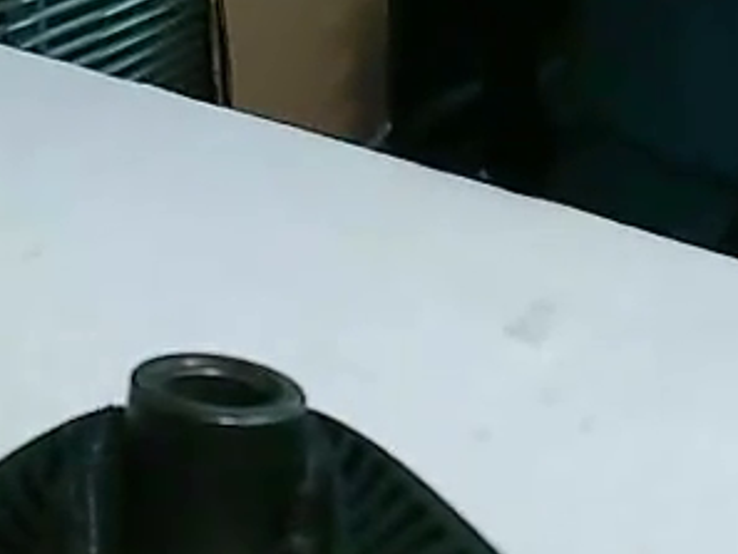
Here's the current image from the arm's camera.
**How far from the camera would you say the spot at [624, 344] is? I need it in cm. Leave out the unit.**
38.1

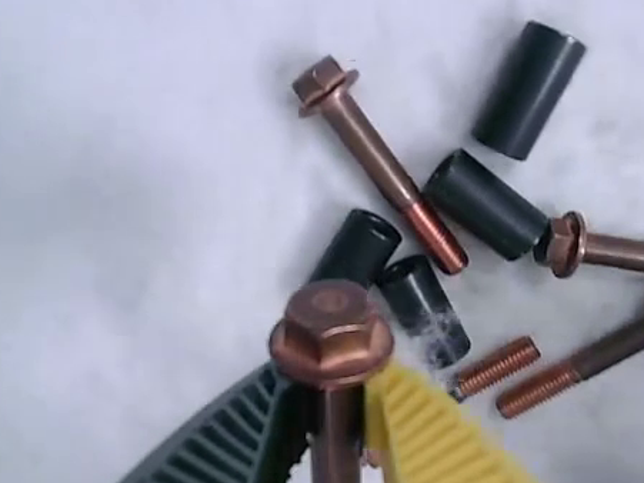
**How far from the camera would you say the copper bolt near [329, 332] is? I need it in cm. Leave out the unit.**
10.8

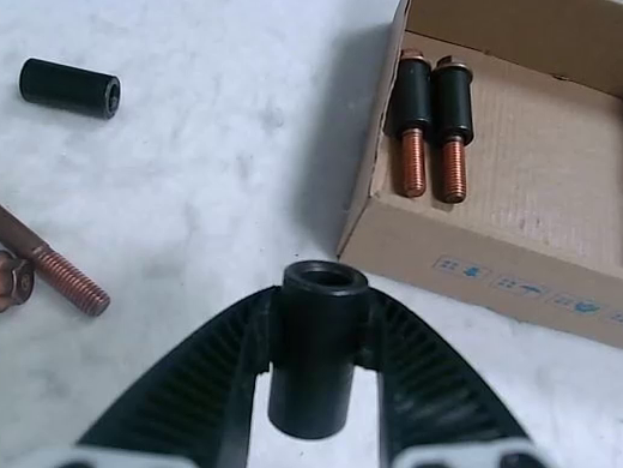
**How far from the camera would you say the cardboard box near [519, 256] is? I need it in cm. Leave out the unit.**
17.8

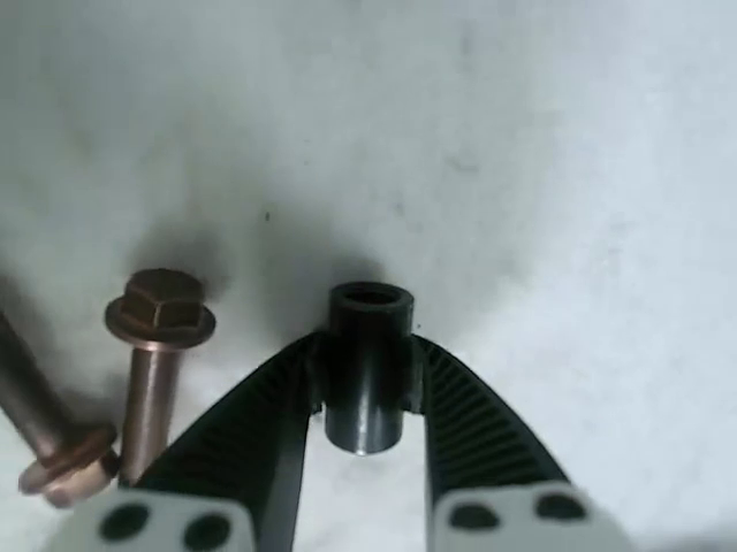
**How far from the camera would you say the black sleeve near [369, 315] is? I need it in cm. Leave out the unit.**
11.0

